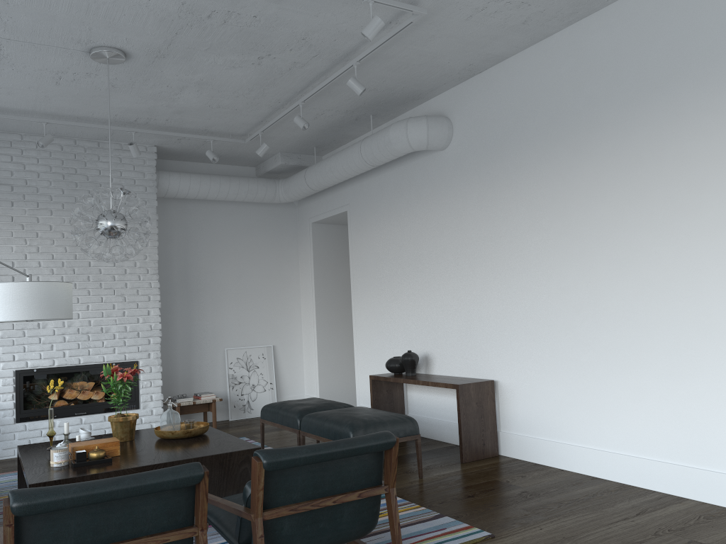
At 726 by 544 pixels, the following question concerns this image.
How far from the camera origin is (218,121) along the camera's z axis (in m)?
6.32

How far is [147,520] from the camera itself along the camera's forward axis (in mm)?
2249

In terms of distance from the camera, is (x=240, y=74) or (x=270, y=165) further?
(x=270, y=165)

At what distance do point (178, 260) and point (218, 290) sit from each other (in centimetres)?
62

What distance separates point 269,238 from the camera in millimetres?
8287

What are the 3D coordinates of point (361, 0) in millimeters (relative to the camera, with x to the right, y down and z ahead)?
(-11, -1747, 4040)

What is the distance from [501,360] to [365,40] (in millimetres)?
2738

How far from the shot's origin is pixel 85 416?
6445 millimetres

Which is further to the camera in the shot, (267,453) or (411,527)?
(411,527)

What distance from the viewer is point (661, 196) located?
3949 mm

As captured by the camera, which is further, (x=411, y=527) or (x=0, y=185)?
(x=0, y=185)

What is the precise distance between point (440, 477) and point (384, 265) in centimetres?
264

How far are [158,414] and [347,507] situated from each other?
467 centimetres

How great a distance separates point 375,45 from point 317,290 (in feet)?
13.4

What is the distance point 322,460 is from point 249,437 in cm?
425

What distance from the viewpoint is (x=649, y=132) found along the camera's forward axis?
13.2 feet

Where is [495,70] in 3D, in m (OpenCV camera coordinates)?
(1.10, -1.67, 5.22)

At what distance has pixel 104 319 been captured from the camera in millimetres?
6618

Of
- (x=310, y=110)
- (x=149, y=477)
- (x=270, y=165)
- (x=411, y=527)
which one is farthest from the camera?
(x=270, y=165)

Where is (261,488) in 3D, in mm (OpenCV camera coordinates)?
(-389, 834, 2421)

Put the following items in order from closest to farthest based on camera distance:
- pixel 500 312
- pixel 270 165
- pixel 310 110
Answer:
pixel 500 312, pixel 310 110, pixel 270 165

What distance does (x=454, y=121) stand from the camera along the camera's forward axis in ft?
18.6

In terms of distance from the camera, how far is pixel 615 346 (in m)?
4.25
